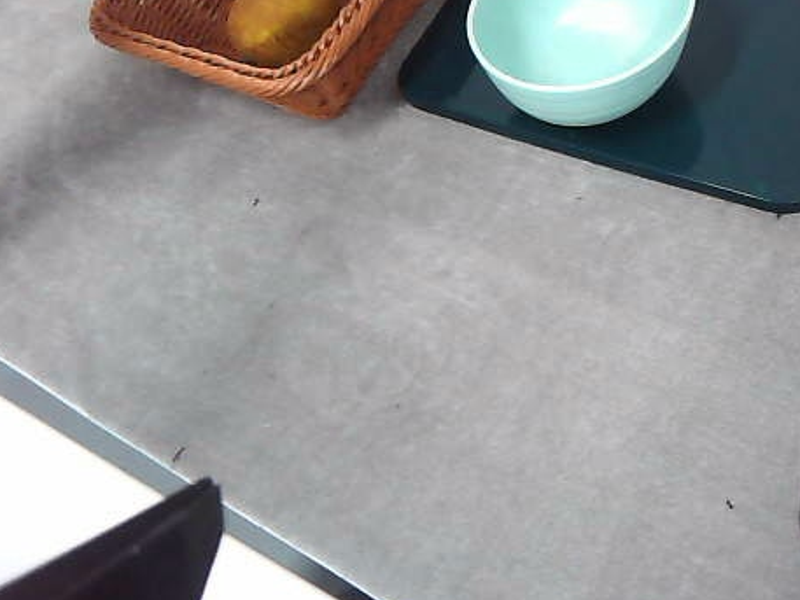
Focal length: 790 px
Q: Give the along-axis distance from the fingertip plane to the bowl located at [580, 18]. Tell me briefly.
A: It's 0.394 m.
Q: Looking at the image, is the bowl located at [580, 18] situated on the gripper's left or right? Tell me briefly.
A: Pretty sure it's right.
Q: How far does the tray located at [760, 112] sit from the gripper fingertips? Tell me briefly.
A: 0.358 m away.
